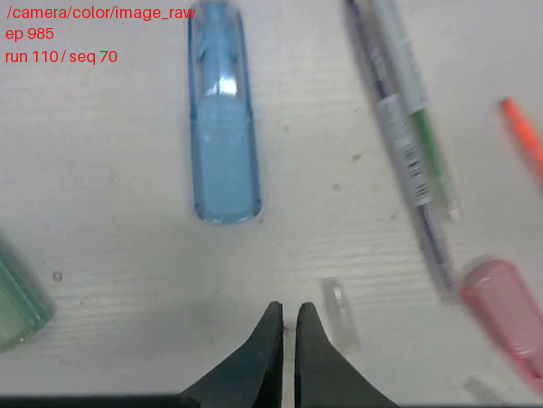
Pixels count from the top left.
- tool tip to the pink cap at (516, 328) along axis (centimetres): 4.7
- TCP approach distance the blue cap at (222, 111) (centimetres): 8.3
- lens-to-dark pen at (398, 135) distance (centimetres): 20.5
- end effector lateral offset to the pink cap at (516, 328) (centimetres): right: 10.7
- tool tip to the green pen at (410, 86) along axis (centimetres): 10.8
